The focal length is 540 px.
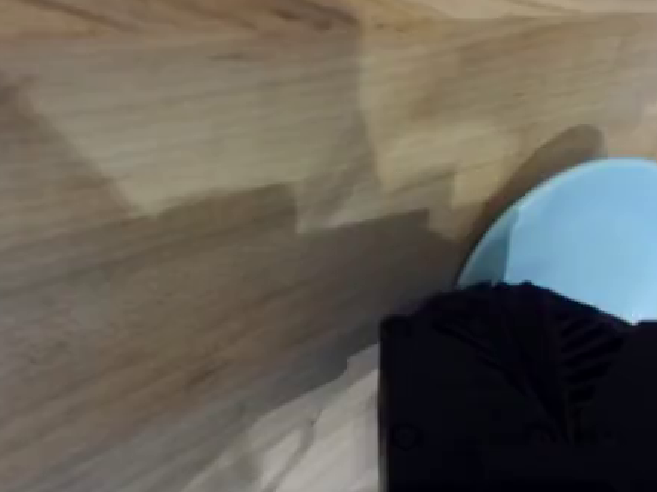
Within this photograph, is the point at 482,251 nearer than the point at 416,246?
No

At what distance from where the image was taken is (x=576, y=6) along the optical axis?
0.167 metres

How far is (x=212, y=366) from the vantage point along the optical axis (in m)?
0.139

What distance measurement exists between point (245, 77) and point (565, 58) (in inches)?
4.81

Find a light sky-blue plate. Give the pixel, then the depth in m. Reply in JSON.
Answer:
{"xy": [596, 234], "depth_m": 0.204}

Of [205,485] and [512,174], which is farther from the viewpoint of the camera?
[512,174]

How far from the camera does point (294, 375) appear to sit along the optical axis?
162 millimetres

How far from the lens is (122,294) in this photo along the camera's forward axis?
0.113 meters

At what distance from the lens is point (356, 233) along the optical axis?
0.494ft

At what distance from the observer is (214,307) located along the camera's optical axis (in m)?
0.130

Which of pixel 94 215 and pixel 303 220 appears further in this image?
pixel 303 220

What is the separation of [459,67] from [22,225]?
11.0cm

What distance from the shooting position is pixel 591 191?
195mm

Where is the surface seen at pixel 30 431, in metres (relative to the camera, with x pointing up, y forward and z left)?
(-0.038, 0.115, 0.061)

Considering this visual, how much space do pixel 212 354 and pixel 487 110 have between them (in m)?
0.107

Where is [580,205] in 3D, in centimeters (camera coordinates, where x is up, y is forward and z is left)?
(1.5, 19.6, -9.4)

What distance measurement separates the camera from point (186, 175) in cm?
11.0

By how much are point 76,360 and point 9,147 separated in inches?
1.82
